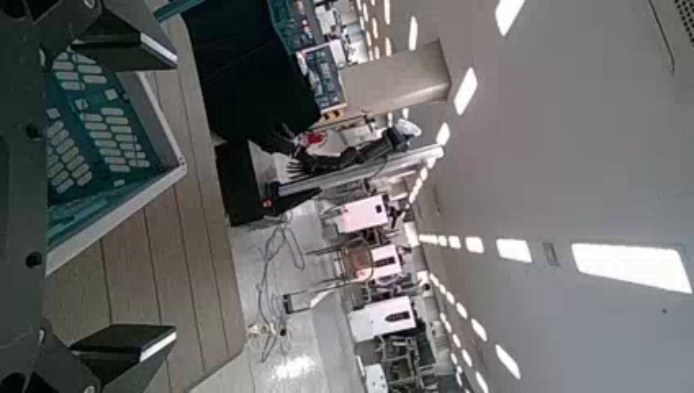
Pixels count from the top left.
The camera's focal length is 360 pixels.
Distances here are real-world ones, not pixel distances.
Straight-line distance, the spot at (161,136) to the spot at (72,176)? A rough figure will do.
113mm

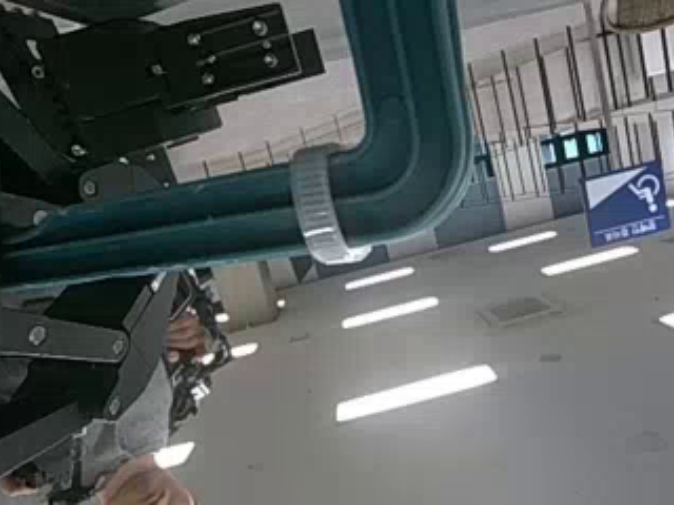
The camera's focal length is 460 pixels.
Straight-line distance, the spot at (630,480) to the spot at (635,453)? A rough figure will do.
209mm

